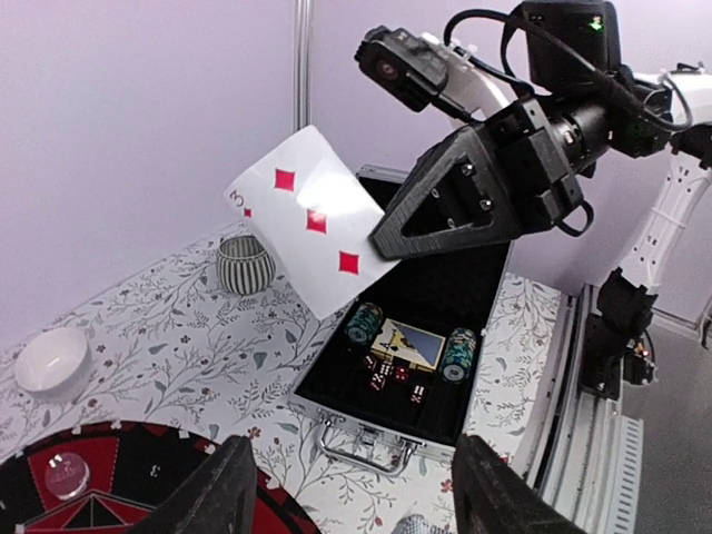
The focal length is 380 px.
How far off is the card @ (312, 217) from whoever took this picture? ~18.2 cm.
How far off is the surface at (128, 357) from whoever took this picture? ~47.9 cm.
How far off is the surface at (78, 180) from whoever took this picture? ~50.3 cm.
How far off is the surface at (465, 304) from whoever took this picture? ~50.9 cm.
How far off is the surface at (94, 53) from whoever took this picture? ~44.5 cm.
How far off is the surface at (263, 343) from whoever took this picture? ~52.9 cm.
